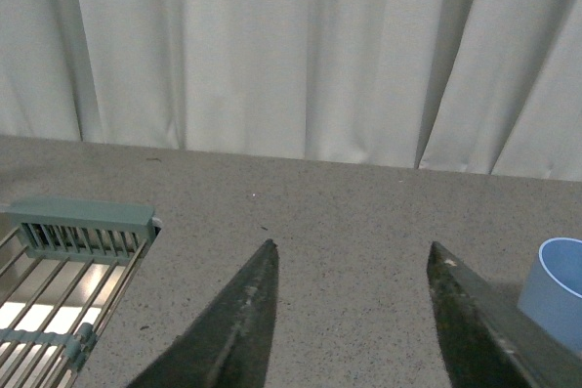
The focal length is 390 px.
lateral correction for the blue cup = 20.9 cm to the right
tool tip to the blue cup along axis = 14.9 cm
